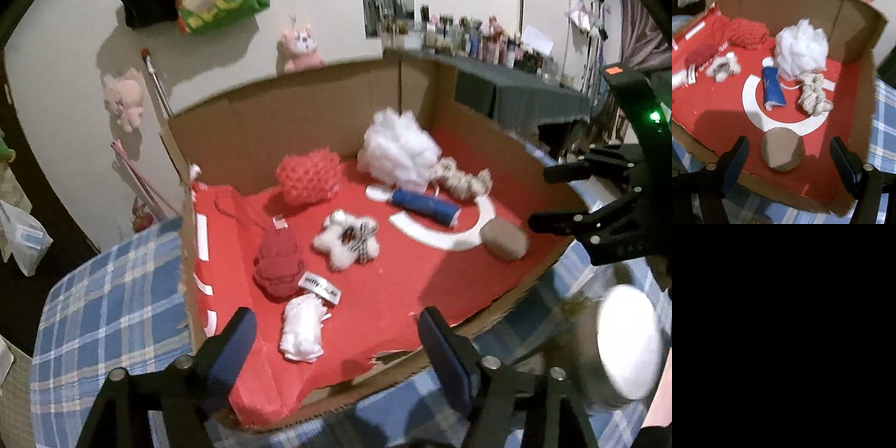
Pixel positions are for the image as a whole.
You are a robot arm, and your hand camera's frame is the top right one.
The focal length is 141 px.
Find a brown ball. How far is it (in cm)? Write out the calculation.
Pixel: (782, 149)
Edges: (760, 149), (804, 149)
Size in pixels = 804 − 760 = 44 px
Real size ≈ 5.3 cm
Depth = focal length × real size ÷ size in pixels = 141 × 5.3 ÷ 44 = 17.0 cm
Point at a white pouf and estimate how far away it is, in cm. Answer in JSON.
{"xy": [801, 48], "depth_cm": 19.8}
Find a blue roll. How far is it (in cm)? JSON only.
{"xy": [772, 88], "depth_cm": 19.5}
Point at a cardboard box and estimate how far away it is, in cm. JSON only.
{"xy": [862, 102], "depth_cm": 15.9}
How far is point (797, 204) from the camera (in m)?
0.107
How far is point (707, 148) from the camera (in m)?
0.148
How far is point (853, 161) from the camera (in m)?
0.076
